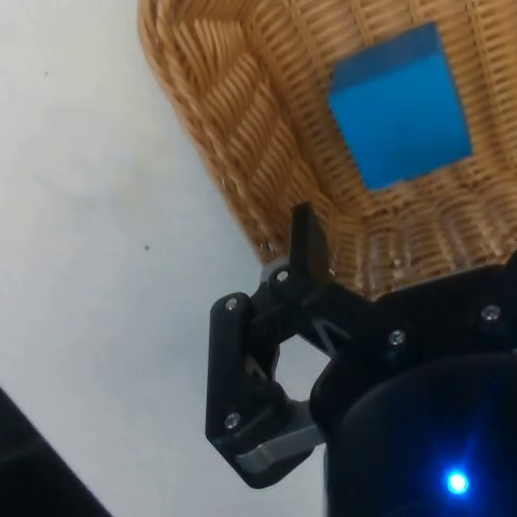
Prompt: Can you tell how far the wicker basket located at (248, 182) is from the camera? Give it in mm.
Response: About 309 mm.

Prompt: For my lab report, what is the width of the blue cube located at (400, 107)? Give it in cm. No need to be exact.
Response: Around 5 cm, I'd say.

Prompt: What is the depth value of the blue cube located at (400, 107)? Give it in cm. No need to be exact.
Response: About 27 cm.

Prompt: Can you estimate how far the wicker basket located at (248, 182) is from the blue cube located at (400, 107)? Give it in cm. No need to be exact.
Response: I'd say 8 cm.

